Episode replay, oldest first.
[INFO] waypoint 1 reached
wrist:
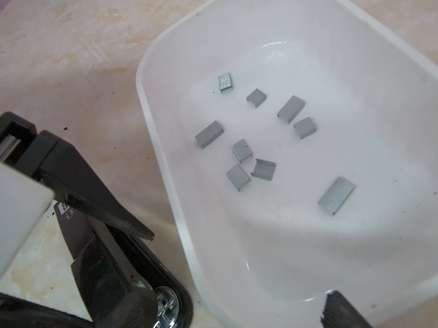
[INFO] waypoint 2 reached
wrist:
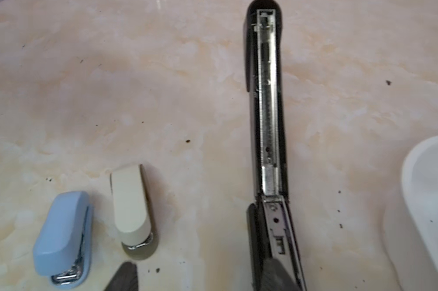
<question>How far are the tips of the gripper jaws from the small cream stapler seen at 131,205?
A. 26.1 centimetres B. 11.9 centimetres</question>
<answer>B. 11.9 centimetres</answer>
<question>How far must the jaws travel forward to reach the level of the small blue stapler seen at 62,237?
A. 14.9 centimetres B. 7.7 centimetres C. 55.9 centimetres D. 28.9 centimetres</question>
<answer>B. 7.7 centimetres</answer>
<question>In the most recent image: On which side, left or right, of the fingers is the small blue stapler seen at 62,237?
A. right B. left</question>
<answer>B. left</answer>
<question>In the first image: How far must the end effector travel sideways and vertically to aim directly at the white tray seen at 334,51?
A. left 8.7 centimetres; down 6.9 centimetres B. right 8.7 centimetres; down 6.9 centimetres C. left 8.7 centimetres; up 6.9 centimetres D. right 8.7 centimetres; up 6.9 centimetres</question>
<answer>D. right 8.7 centimetres; up 6.9 centimetres</answer>
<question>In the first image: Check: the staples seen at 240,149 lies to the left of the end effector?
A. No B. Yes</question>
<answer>A. No</answer>
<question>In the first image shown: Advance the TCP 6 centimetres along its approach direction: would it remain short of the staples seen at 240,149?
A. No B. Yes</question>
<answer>B. Yes</answer>
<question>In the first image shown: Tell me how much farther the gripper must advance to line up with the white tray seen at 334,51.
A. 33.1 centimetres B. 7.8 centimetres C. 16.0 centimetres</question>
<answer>C. 16.0 centimetres</answer>
